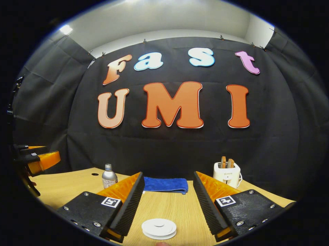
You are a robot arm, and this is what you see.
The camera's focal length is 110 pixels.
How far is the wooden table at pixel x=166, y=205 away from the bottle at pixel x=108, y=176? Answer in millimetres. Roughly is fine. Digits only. 276
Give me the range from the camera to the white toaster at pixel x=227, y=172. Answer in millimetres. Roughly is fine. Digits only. 359
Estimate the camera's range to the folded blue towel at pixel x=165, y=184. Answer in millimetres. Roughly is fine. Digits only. 540
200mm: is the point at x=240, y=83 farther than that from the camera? yes
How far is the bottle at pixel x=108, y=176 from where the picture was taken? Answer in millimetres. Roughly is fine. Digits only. 316
